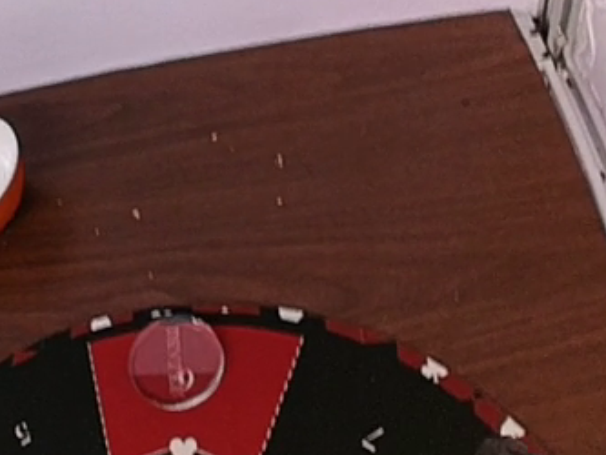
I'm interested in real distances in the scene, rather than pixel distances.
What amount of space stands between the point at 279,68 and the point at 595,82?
0.28 m

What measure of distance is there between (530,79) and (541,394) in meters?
0.25

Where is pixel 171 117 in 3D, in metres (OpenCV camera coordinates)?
(-0.106, -0.089, 0.489)

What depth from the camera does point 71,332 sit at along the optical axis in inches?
15.53

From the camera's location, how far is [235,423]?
35.4cm

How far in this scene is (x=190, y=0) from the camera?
0.48m

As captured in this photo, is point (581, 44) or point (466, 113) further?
point (581, 44)

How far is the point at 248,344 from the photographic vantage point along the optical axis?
1.241ft

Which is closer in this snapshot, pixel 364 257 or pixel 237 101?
pixel 364 257

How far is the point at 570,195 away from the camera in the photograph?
40.5 cm

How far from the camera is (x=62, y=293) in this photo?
41.4cm

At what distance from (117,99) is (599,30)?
419mm

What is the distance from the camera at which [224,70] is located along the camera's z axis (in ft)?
1.67

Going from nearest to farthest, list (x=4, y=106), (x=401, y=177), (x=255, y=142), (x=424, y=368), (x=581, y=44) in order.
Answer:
1. (x=424, y=368)
2. (x=401, y=177)
3. (x=255, y=142)
4. (x=581, y=44)
5. (x=4, y=106)

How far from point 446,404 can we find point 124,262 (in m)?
0.24

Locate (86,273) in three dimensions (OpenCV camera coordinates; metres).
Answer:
(-0.152, 0.035, 0.420)

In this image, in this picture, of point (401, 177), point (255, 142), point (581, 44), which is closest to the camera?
point (401, 177)

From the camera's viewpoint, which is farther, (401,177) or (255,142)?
(255,142)

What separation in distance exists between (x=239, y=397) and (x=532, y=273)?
19.8 cm

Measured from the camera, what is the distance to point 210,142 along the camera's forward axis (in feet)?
1.54

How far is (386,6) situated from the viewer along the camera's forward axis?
0.50 meters

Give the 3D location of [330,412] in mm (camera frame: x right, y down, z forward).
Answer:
(18, 107, 351)

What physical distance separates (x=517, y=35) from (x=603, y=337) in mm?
264
